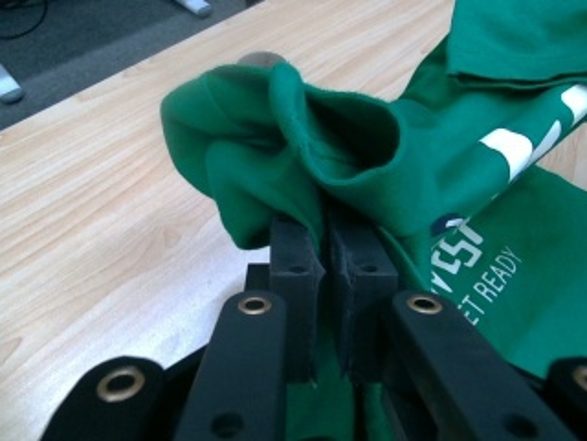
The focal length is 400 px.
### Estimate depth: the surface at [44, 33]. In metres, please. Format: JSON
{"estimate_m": 1.386}

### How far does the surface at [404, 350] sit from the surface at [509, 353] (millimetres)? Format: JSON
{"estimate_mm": 203}

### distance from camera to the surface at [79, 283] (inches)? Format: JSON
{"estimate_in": 9.5}

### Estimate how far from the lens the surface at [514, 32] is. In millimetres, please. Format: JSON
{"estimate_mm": 171}

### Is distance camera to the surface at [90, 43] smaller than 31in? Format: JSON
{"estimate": false}

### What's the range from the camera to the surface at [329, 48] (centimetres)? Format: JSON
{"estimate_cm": 38.6}

